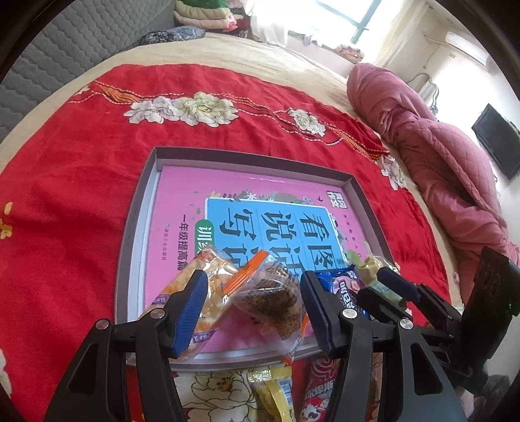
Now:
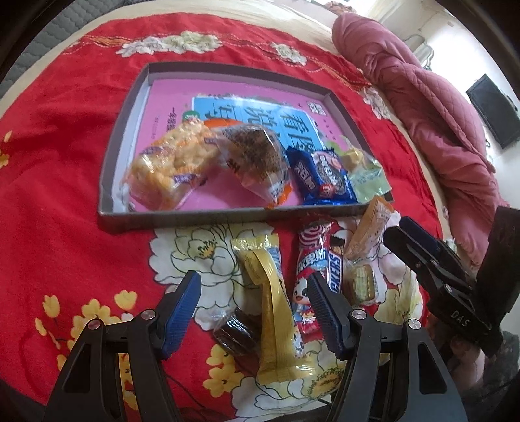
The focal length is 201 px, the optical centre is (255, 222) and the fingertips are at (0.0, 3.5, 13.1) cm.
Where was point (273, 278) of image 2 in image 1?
[284, 410]
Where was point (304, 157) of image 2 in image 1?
[323, 283]
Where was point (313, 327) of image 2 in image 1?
out of view
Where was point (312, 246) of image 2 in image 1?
[322, 379]
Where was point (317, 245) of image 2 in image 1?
[326, 378]
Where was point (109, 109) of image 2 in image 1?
[112, 210]
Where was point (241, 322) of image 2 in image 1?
out of view
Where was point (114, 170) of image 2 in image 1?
[126, 299]
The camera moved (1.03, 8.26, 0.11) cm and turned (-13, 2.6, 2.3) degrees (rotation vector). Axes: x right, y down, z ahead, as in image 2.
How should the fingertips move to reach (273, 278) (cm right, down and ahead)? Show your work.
In image 1: (284, 410)
Lens distortion: too large to triangulate
Estimated depth ≈ 13.3 cm
Right of the camera = (x − centre x) × depth / focal length = (273 − 255) × 13.3 / 201 = 1.2 cm
Down from the camera = (y − centre y) × depth / focal length = (278 − 222) × 13.3 / 201 = 3.7 cm
Offset = (right, down, depth) − fingertips = (1.2, 3.7, 13.3) − (0.0, 3.5, 13.1) = (1.2, 0.2, 0.2) cm
Between the fingers? yes
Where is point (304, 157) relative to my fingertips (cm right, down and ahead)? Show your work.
In image 1: (323, 283)
Lens distortion: too large to triangulate
Estimated depth ≈ 18.8 cm
Right of the camera ≈ 4.8 cm
Down from the camera ≈ -6.5 cm
Offset = (right, down, depth) − fingertips = (4.8, -6.5, 18.8) − (0.0, 3.5, 13.1) = (4.8, -10.0, 5.7) cm
Between the fingers? no
